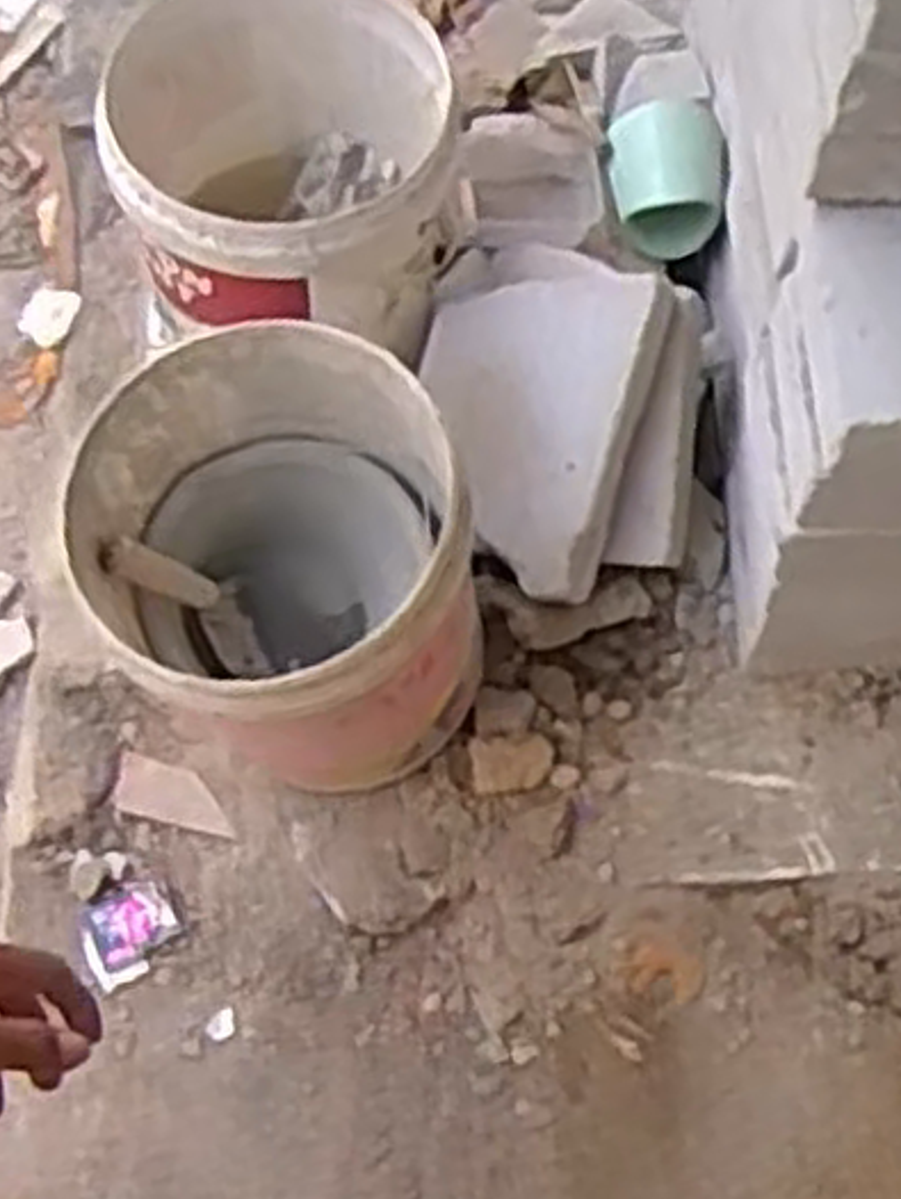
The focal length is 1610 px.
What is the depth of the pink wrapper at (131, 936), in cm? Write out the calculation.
Endpoints: (85, 964), (178, 914)
Actual size ≈ 10.1 cm
Apparent size = √((178 - 85)² + (964 - 914)²) = 106 px
Distance from the camera = focal length × actual size / apparent size = 1610 × 10.1 / 106 = 153.4 cm
